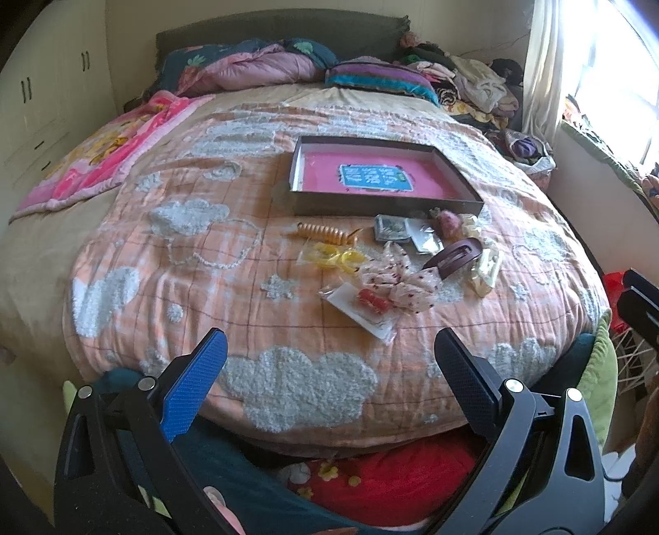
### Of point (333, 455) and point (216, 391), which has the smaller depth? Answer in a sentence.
It looks like point (216, 391) is nearer.

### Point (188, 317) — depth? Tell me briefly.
Somewhere near 0.239 metres.

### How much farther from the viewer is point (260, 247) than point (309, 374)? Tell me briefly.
Around 0.079 metres, I think.

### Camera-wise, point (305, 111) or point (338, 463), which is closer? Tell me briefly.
Point (338, 463).

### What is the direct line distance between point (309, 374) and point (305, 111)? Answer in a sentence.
I get 0.731 metres.

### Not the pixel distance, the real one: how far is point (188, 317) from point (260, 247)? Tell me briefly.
~0.121 metres

